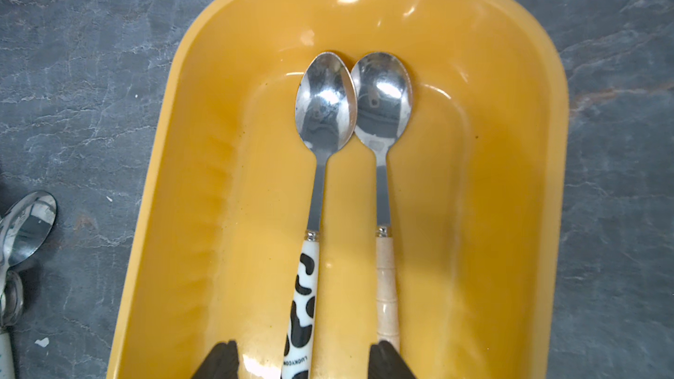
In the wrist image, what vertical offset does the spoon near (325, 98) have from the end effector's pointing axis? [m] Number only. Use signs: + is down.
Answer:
-0.047
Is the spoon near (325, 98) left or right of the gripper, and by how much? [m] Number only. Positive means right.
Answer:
0.011
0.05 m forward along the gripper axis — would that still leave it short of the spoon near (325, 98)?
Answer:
Yep
